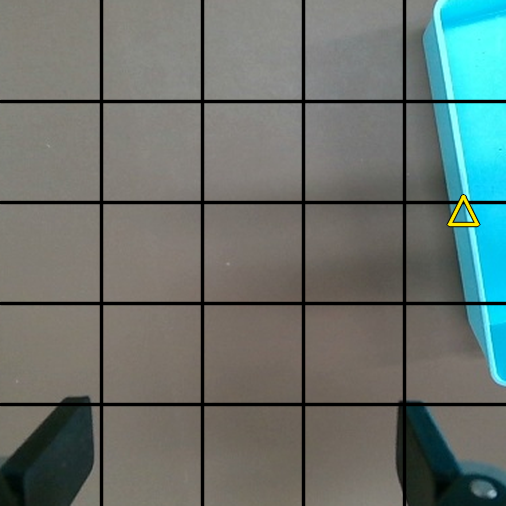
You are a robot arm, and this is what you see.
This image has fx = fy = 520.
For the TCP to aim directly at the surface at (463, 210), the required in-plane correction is 15.7 centimetres to the right and 4.2 centimetres up.
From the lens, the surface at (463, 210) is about 41.4 centimetres away.
